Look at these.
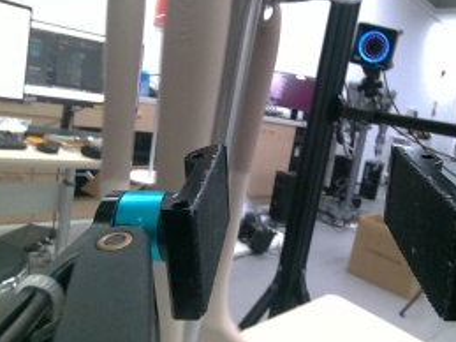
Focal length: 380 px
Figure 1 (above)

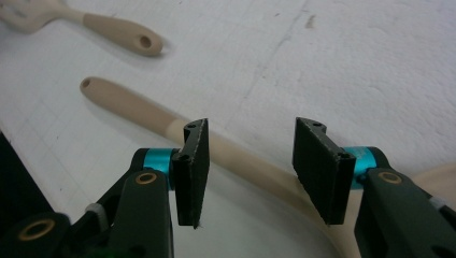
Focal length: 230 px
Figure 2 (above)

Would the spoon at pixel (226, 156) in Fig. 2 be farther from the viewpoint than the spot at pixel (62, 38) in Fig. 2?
no

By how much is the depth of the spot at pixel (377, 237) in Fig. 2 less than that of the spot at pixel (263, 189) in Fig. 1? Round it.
3.4 m

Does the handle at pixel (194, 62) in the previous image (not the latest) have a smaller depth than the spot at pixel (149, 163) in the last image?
no

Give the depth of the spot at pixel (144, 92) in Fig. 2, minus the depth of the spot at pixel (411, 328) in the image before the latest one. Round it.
-1.6 m

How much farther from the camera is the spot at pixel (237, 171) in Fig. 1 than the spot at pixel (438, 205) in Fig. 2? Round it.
0.2 m

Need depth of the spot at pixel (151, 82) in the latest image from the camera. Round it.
0.2 m

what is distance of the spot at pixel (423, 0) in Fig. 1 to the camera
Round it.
4.7 m

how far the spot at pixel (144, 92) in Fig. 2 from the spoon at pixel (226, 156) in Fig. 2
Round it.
0.1 m

